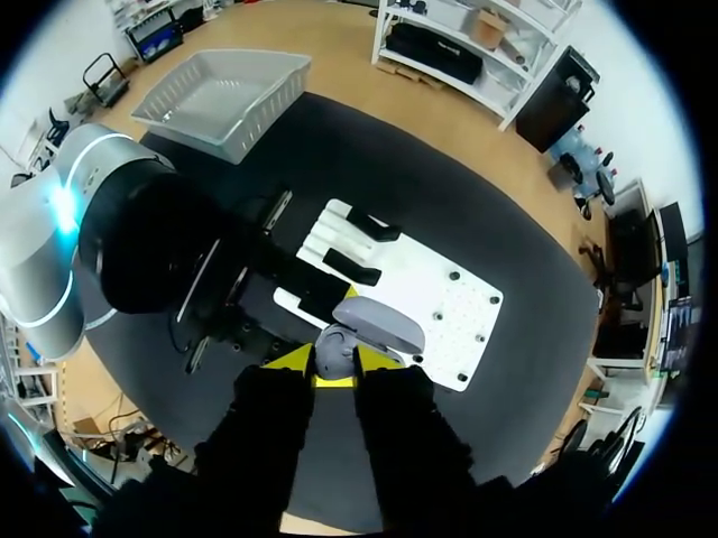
1. Quick one: the spot at (460, 84) or the case located at (334, 353), which is farther out from the camera?
The spot at (460, 84).
2. How far is the spot at (340, 89) from where the picture was taken (m)?
1.302 metres.
3. Find the depth of the spot at (444, 324). In m, please.
0.290 metres.
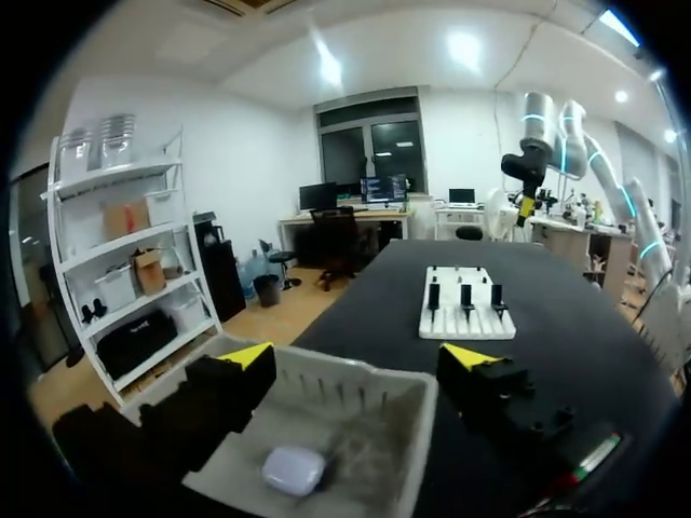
4. Quick one: the grey box located at (324, 385) or the spot at (434, 94), which is farther out from the camera?
The spot at (434, 94).
5. How far is the spot at (433, 183) from where the picture was taken (m)?
2.797 metres.
6. Find the depth of the spot at (406, 381). In m, please.
0.158 metres.
